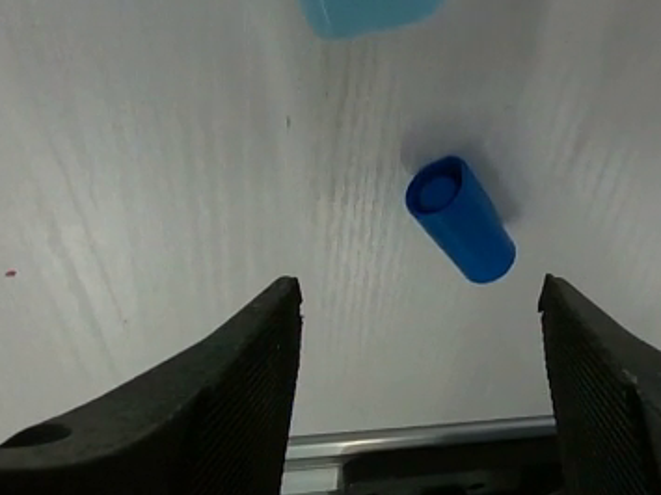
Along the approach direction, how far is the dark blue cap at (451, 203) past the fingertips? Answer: 20 millimeters
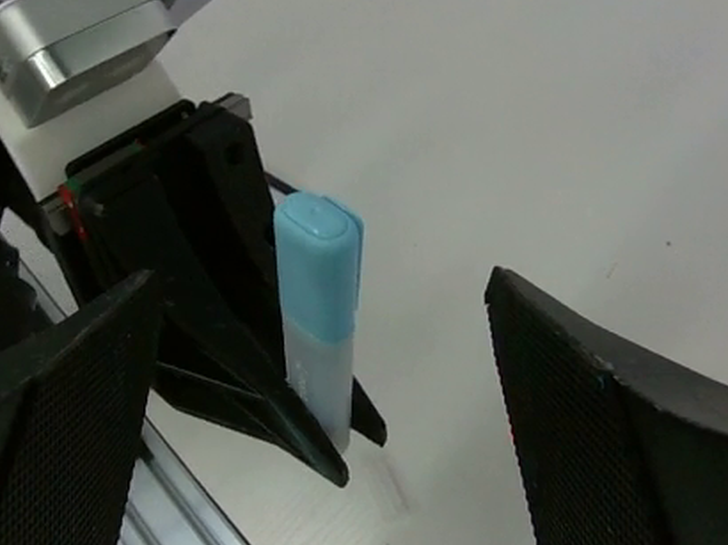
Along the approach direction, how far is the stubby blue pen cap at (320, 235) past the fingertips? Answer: 20 millimeters
